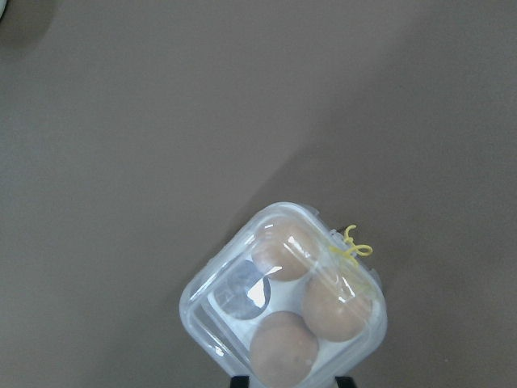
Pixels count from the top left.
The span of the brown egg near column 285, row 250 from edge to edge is 3.8 cm.
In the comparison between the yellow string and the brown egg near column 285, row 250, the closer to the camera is the brown egg.
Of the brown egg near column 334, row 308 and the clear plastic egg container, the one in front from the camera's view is the brown egg.
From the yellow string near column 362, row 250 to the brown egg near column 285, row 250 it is 7.0 cm.
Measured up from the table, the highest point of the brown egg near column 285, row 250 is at 6.0 cm.
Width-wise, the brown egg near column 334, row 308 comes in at 3.8 cm.
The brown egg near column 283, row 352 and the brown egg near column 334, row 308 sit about 4.2 cm from each other.
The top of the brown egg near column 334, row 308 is 6.0 cm above the table.
